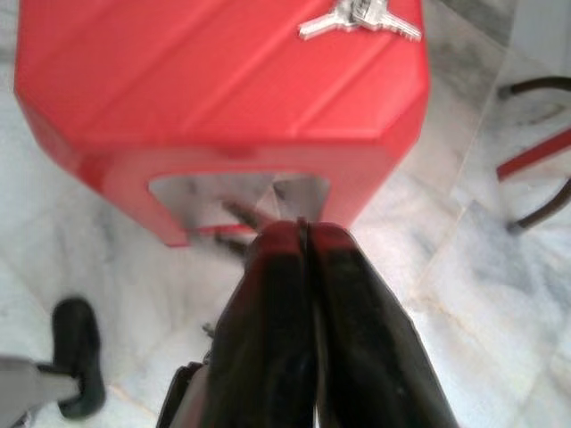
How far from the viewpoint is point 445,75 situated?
71.1cm

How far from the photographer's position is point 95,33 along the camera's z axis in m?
0.226

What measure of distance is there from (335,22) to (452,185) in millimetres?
544

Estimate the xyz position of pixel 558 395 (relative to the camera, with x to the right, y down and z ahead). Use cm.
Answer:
(49.3, 33.2, 64.8)

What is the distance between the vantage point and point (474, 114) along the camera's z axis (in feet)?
2.309

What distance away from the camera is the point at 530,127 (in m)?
0.707

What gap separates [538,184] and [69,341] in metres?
0.887

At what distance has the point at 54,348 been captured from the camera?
575 mm

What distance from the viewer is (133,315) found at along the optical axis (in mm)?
622

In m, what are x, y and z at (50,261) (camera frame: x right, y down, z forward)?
(-0.411, 0.088, 0.628)

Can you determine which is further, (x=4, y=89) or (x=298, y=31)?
(x=4, y=89)

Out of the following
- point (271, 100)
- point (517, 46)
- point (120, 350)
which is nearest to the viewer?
point (271, 100)

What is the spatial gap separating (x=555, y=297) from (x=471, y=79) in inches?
17.57

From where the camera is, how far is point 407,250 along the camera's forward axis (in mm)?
664

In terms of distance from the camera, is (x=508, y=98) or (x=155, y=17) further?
(x=508, y=98)

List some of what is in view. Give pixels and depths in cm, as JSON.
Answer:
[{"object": "keys", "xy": [357, 20], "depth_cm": 22.6}]

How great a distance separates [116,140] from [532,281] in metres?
0.744

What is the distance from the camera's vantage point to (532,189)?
690 millimetres
